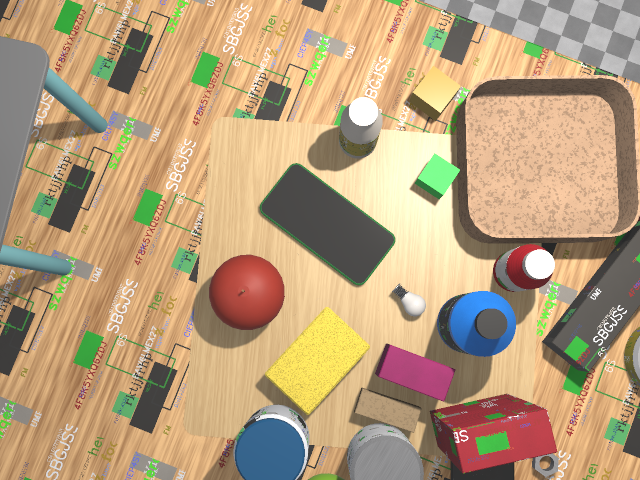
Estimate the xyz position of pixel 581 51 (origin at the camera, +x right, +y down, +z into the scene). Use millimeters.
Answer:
(571, -411, 1798)

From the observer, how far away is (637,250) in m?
0.914

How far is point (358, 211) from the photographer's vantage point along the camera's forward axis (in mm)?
952

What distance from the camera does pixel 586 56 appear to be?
1797 millimetres

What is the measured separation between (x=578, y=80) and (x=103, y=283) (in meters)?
0.586

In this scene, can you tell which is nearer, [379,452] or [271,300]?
[379,452]

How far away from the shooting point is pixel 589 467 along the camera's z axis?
3.054 feet

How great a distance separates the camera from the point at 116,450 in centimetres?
93.4

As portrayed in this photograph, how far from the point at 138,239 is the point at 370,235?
0.883 ft

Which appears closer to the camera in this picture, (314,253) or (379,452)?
(379,452)

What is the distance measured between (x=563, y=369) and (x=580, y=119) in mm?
292

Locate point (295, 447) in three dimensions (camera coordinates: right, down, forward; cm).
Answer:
(-2.4, 20.4, 81.2)

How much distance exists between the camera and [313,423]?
0.936 metres

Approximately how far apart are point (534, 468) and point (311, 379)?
0.268 meters

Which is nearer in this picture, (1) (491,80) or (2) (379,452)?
(2) (379,452)

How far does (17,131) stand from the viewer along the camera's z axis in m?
0.743

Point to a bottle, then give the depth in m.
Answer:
(477, 323), 0.802 m

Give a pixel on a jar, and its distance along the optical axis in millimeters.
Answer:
(272, 445), 812 millimeters

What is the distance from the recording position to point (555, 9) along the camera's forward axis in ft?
5.932
